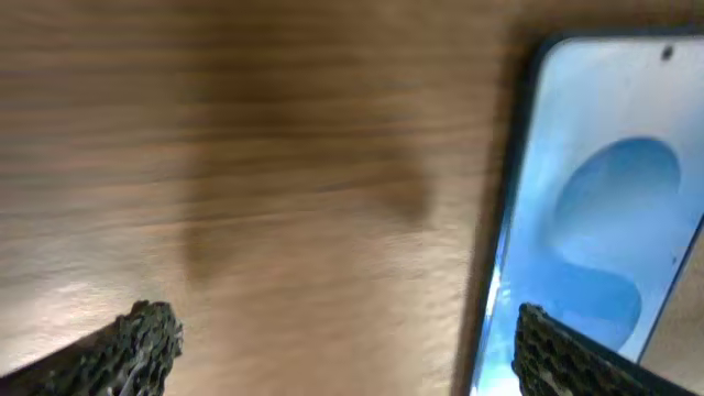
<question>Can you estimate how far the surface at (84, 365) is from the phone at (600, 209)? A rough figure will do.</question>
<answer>Somewhere around 14 centimetres.</answer>
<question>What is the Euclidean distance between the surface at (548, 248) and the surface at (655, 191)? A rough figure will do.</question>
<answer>The distance is about 4 centimetres.</answer>
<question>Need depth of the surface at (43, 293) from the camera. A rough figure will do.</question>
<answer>Close to 10 centimetres.</answer>
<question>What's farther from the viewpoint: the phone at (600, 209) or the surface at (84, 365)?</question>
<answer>The phone at (600, 209) lies farther out.</answer>
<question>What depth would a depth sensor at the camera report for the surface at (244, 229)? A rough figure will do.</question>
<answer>Around 10 centimetres.</answer>
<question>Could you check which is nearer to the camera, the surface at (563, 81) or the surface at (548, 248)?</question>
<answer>The surface at (563, 81) is closer to the camera.</answer>
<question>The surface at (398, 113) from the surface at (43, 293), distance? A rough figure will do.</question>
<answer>approx 11 centimetres</answer>
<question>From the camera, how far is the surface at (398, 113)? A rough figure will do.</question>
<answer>Looks like 10 centimetres.</answer>
